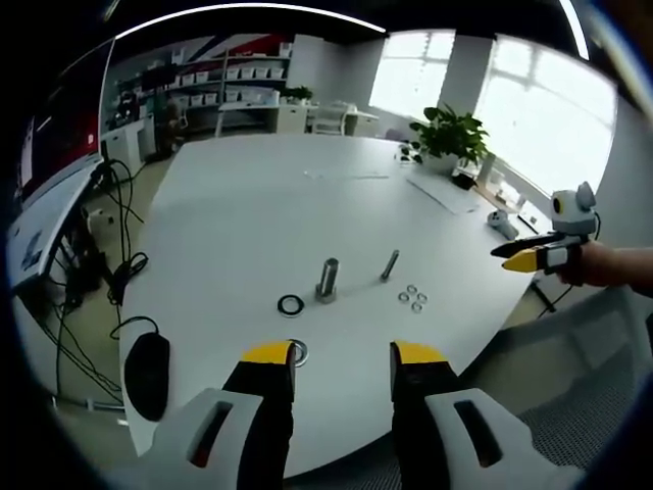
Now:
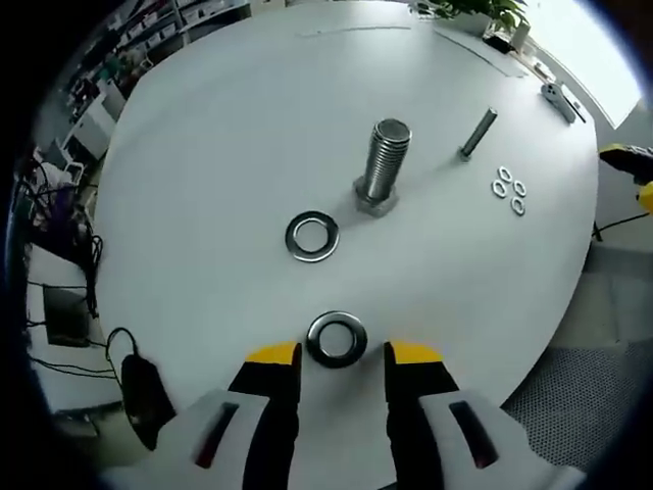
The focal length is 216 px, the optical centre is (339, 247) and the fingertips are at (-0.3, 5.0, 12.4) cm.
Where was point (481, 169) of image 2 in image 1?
[394, 286]
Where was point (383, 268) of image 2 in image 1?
[324, 327]
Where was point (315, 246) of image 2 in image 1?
[291, 310]
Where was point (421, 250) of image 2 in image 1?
[346, 323]
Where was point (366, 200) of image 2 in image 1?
[320, 295]
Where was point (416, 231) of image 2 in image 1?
[345, 313]
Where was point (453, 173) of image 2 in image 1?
[374, 287]
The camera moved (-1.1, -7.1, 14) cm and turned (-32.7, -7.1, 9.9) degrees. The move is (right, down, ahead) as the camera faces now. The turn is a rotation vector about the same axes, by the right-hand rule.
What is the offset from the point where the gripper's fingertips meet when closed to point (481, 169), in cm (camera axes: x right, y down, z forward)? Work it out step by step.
In image 1: (394, 286)
Lens distortion: too large to triangulate
Depth ≈ 16.5 cm
Right of the camera ≈ 13.6 cm
Down from the camera ≈ -7.5 cm
Offset = (right, down, depth) − fingertips = (13.6, -7.5, 16.5) − (-0.3, 5.0, 12.4) = (13.9, -12.5, 4.1) cm
Would closing now pinch that exact spot? no
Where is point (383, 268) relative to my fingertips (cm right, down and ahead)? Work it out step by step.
In image 1: (324, 327)
Lens distortion: too large to triangulate
Depth ≈ 14.0 cm
Right of the camera = (x − centre x) × depth / focal length = (383 − 339) × 14.0 / 216 = 2.9 cm
Down from the camera = (y − centre y) × depth / focal length = (268 − 247) × 14.0 / 216 = 1.4 cm
Offset = (right, down, depth) − fingertips = (2.9, 1.4, 14.0) − (-0.3, 5.0, 12.4) = (3.2, -3.6, 1.6) cm
Would closing now pinch that exact spot? no
